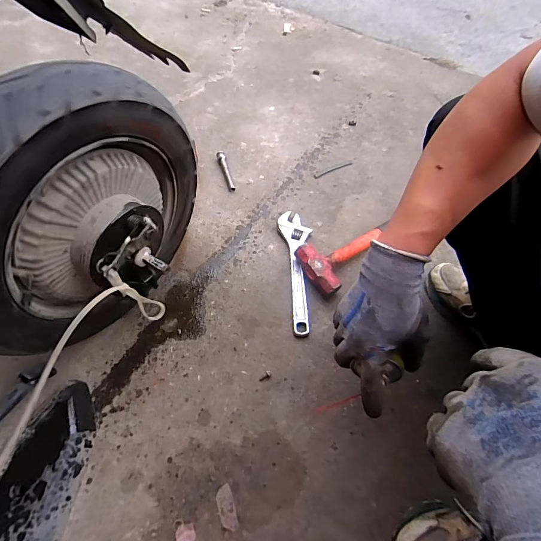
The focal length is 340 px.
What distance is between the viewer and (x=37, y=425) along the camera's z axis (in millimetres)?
501

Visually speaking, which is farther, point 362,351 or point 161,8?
point 161,8

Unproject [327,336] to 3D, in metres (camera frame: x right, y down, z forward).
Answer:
(0.105, 0.121, 0.629)

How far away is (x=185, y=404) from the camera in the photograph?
0.56 m

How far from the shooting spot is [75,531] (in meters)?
0.47

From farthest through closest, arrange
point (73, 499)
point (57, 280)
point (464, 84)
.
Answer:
point (464, 84)
point (73, 499)
point (57, 280)

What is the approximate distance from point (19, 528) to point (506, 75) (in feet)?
2.46

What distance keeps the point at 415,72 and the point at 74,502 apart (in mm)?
1318

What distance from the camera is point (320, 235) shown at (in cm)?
74.8

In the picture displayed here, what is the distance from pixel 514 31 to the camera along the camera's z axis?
102.3 cm

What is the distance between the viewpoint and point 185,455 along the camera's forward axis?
1.720 ft

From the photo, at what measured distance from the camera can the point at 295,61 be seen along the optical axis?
109.1 centimetres

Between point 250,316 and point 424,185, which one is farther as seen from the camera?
point 250,316

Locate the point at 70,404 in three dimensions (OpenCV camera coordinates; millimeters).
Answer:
(-310, 208, 527)

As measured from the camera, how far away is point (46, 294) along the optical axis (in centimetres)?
42.8

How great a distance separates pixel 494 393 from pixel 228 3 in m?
1.56

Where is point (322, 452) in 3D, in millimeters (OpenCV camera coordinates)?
(80, 282, 530)

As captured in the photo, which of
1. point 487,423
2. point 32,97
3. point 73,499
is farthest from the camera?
point 73,499

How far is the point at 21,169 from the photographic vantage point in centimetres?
31.4

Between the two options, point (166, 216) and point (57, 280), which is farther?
point (166, 216)

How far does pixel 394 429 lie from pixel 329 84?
3.140 ft

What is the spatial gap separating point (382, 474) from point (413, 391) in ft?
0.46

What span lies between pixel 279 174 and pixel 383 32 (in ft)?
2.39
